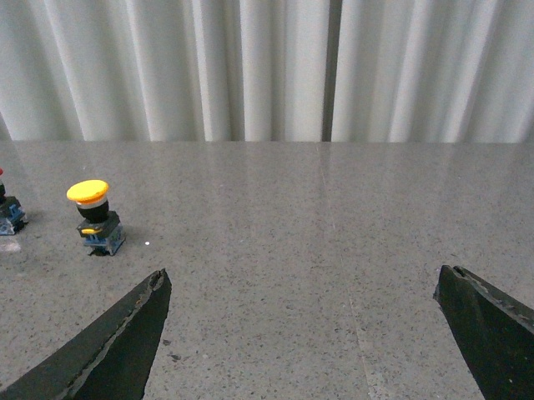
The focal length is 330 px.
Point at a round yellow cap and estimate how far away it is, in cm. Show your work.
Position in the image: (86, 192)
Edges: (67, 192), (106, 192)
Size in the image = 106 - 67 = 39 px
True size ≈ 4.0 cm
Depth = focal length × true size / size in the image = 330 × 4.0 / 39 = 33.8 cm
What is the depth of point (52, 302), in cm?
30.6
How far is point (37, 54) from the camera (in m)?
0.639
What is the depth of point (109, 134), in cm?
70.6
